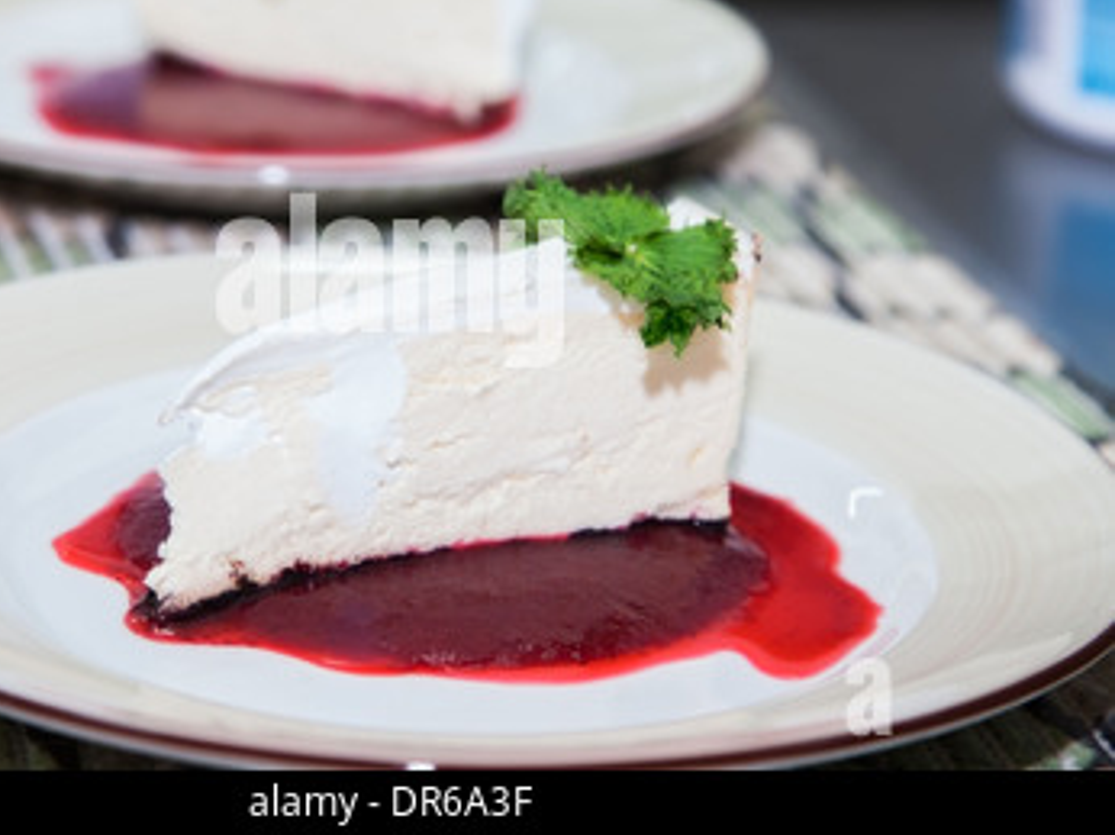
(1) The white plate located at (72, 4) and the green parsley garnish located at (636, 253): which of them is farther from the lens? Answer in JSON.
Solution: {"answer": "white plate"}
